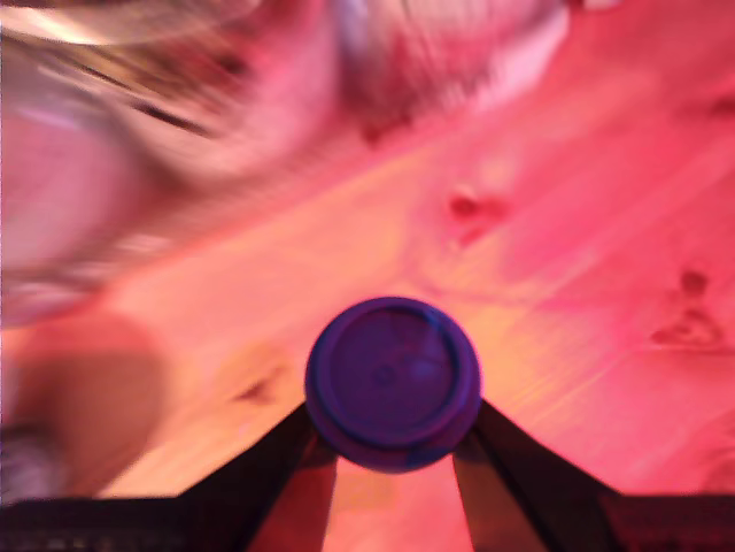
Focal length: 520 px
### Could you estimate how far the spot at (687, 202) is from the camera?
Estimated at 11.3 inches.

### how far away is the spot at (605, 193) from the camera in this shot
Roughly 11.3 inches from the viewpoint.

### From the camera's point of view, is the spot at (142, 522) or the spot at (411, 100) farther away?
The spot at (411, 100) lies farther out.

